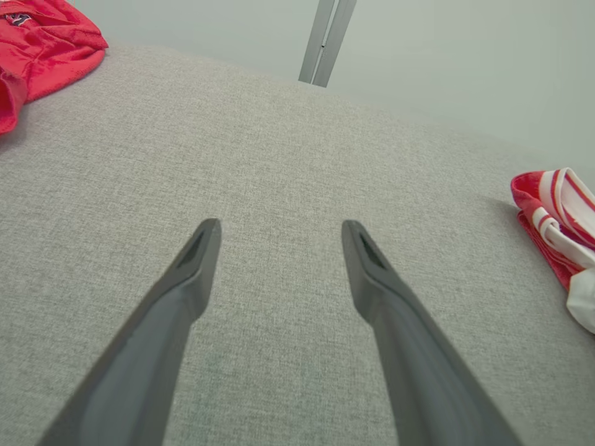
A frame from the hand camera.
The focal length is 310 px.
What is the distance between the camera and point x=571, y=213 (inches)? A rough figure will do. approximately 10 inches
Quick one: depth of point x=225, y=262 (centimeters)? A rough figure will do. approximately 18 centimeters
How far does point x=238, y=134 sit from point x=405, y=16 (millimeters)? approximately 607 millimeters
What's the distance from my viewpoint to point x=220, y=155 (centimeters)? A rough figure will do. approximately 24 centimeters
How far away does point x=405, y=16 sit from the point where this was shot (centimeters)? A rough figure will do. approximately 65 centimeters
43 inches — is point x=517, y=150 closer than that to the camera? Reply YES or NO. YES
